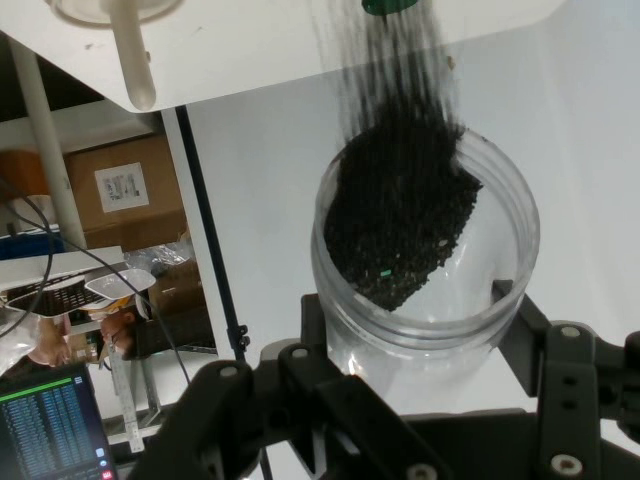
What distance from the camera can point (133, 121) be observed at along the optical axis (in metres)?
1.229

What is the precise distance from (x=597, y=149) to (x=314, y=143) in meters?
0.514

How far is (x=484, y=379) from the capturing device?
1.126 m

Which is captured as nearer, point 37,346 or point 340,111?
point 340,111

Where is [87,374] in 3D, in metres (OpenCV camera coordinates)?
(-0.395, 0.229, 1.031)

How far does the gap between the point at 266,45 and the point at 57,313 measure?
4.435ft

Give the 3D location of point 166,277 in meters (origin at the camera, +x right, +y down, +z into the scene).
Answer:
(-0.482, 0.119, 1.890)

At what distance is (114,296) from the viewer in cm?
175.8

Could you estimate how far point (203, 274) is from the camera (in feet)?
3.737

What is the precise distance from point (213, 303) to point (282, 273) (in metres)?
0.144

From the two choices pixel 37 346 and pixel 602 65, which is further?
pixel 37 346

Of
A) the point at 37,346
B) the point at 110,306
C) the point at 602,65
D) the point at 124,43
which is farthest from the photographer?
the point at 110,306

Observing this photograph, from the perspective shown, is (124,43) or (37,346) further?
(37,346)

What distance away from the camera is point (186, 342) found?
1863 mm

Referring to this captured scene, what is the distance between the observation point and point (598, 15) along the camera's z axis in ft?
3.548

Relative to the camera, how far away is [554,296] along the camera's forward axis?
1.130m

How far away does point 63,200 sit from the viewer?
44.15 inches

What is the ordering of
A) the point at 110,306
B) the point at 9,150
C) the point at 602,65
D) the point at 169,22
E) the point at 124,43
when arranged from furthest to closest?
1. the point at 110,306
2. the point at 9,150
3. the point at 602,65
4. the point at 169,22
5. the point at 124,43

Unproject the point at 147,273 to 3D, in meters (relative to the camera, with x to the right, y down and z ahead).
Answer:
(-0.465, 0.091, 1.625)

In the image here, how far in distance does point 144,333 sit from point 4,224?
0.948 metres

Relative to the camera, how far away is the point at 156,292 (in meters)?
1.896

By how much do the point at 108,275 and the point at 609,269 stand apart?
3.814 ft

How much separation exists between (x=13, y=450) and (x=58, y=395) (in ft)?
0.358
